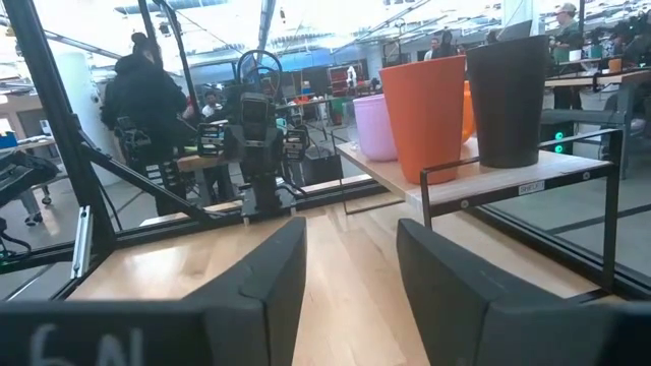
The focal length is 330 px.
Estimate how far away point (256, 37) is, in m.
4.468
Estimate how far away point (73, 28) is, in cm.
399.0
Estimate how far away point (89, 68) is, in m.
4.083
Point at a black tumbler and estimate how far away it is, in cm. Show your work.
Location: (507, 64)
Opposite edges: (506, 42), (515, 167)
Size in pixels = √((515 − 506)² + (167 − 42)²) = 125 px
Physical size ≈ 12.5 cm
Depth = focal length × physical size / size in pixels = 330 × 12.5 / 125 = 33.0 cm
